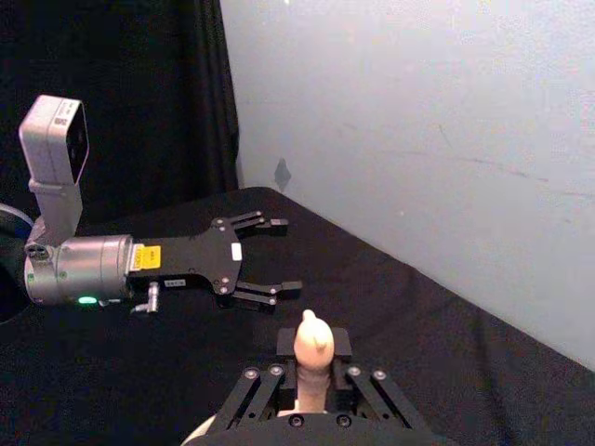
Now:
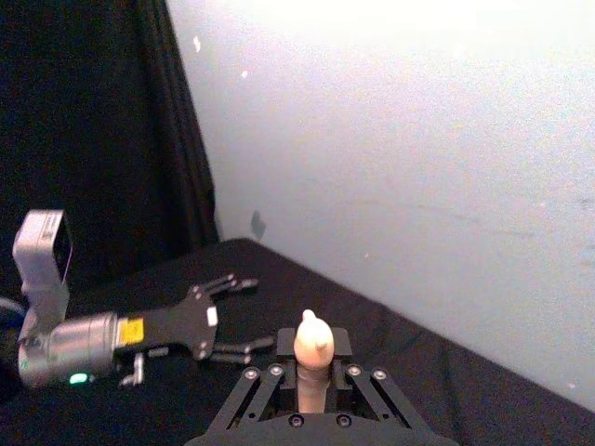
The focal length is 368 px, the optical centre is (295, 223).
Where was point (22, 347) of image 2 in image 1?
[29, 258]
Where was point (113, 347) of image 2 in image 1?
[127, 271]
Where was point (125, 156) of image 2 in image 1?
[149, 87]
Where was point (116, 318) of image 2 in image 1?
[132, 241]
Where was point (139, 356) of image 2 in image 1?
[155, 284]
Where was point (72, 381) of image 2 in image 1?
[80, 301]
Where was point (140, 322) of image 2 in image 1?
[158, 249]
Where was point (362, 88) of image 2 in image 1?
[424, 17]
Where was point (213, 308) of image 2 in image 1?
[237, 244]
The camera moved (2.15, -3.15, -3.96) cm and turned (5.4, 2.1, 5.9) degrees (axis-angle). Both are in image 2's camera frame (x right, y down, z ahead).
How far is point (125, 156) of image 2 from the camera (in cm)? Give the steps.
Match in image 1: (149, 87)
Lens distortion: small
Without the rotation = (149, 87) rotated by (-5.4, -2.1, -5.9) degrees = (126, 139)
Disparity in y = 139 - 156 = -17 px
Pixels from centre = 139 - 223 = -84 px
Depth = (focal length × move down - pixels from centre × move ahead) / disparity = (368 × (-3.15) - (-84) × (-3.96)) / (-17) = (-1159.2 - 332.64) / (-17) = -1491.84 / (-17) = 87.8 cm
